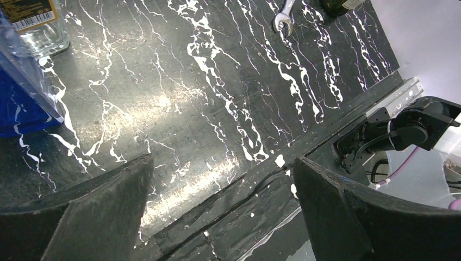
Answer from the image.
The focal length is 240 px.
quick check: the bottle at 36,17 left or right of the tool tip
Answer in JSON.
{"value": "left"}
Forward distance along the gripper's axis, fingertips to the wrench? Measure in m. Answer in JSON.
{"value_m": 0.367}
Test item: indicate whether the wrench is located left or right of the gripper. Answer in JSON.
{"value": "right"}
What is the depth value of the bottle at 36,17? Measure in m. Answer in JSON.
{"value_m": 0.210}
